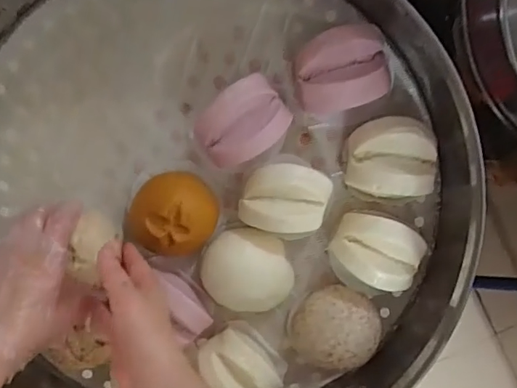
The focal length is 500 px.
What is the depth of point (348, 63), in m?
0.437
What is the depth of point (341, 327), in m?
0.498
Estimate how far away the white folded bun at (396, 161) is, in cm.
48.0
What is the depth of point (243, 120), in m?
0.455
